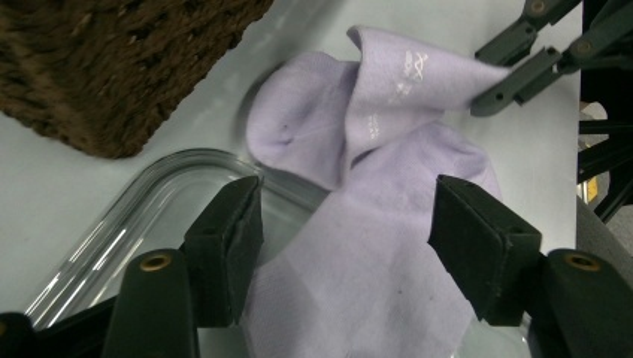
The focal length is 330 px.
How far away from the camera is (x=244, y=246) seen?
79 millimetres

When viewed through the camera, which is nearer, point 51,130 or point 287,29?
point 51,130

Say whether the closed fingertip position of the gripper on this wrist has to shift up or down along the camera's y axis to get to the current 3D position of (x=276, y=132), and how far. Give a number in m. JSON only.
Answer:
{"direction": "up", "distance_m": 0.027}

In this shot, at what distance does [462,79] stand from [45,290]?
17.8 cm

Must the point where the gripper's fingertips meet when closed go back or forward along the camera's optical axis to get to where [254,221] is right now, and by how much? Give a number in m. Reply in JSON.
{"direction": "back", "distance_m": 0.025}

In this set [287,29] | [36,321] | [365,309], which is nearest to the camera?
[36,321]

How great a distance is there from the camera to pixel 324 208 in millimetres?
136

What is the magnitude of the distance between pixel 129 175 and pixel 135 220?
0.019 m

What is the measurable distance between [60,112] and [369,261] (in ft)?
0.389

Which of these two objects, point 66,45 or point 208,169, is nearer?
point 66,45

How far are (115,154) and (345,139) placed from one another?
0.292 ft

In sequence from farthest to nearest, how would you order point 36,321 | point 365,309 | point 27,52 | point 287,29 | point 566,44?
point 566,44
point 287,29
point 365,309
point 36,321
point 27,52

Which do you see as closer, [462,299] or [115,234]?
[115,234]

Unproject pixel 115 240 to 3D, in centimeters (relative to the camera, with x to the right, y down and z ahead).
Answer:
(-7.3, 2.2, 11.6)

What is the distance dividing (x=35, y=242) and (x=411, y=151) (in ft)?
0.527

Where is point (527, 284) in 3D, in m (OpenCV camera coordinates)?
(0.042, 0.021, 0.064)

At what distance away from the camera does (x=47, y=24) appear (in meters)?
0.069

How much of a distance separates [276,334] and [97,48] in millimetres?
97

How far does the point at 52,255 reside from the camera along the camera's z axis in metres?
0.110

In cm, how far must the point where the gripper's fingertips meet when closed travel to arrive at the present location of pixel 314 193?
2.9

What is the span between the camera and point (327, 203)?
13.7 centimetres

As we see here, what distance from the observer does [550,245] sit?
0.181m

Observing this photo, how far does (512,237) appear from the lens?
0.210ft

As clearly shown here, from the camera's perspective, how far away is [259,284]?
107mm

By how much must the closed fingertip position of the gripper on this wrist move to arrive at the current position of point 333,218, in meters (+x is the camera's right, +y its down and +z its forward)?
(-0.003, 0.009, 0.021)

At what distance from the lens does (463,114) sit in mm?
201

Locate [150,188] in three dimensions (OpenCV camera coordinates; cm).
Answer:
(-6.5, 0.4, 12.6)
